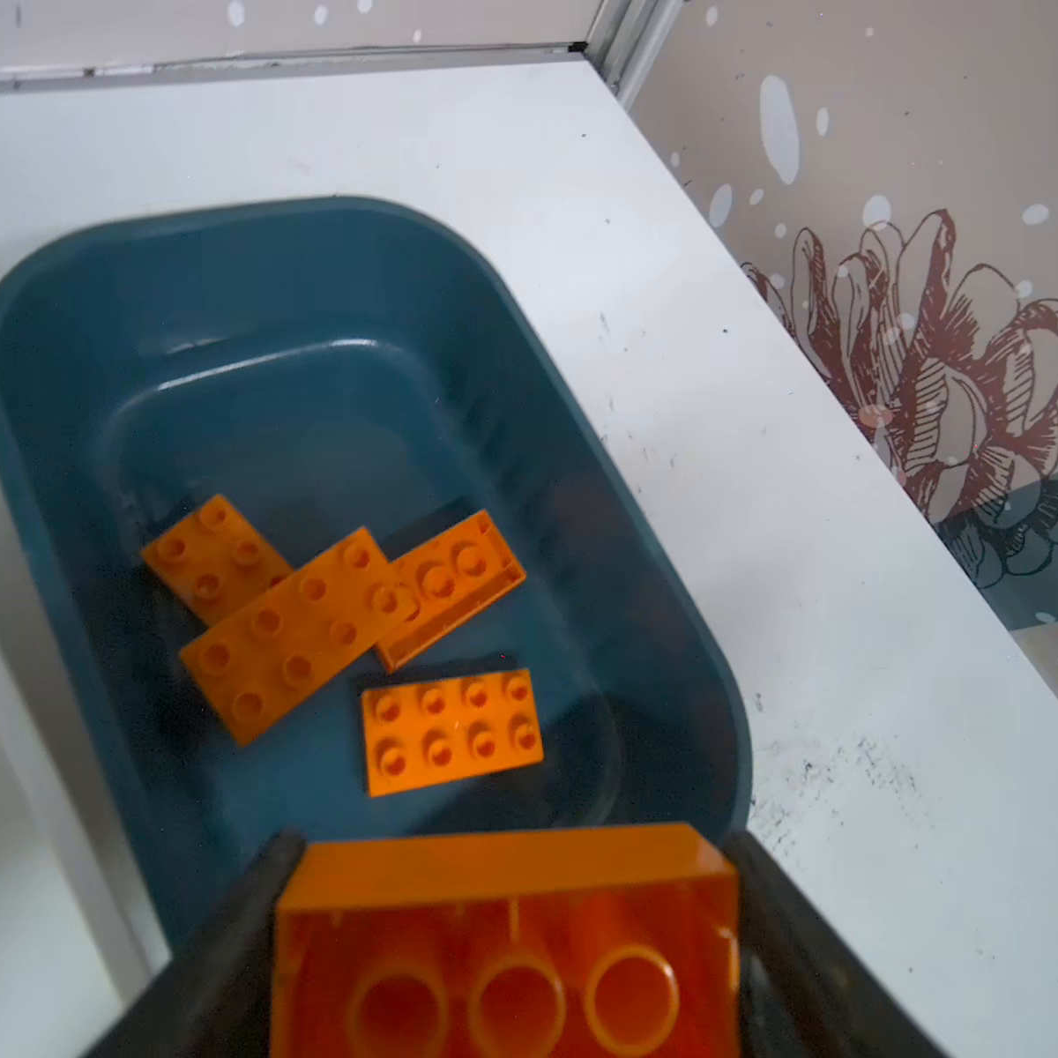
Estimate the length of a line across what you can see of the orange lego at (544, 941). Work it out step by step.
Actual span ≈ 6.1 cm
Opposite edges: (273, 941), (739, 941)
Span in pixels = 739 - 273 = 466 px
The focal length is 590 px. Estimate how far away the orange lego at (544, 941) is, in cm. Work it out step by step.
Depth = focal length · actual span / span in pixels = 590 · 6.1 / 466 = 7.7 cm
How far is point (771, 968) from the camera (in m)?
0.074
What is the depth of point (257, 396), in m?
0.239
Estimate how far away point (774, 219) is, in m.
0.442
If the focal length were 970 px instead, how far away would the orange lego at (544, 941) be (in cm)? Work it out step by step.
Depth = focal length · actual span / span in pixels = 970 · 6.1 / 466 = 12.7 cm
